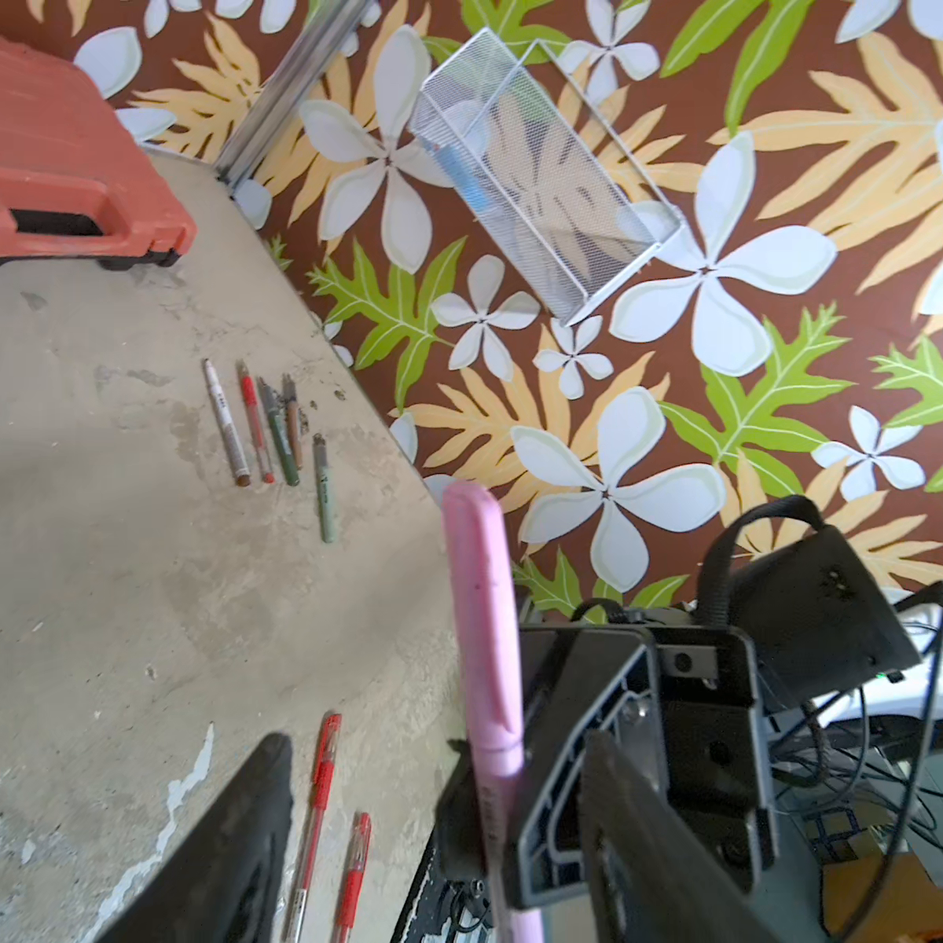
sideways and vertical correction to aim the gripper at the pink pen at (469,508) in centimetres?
Right 0.7 cm and up 2.6 cm
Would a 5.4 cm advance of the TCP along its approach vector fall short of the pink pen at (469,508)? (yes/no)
No
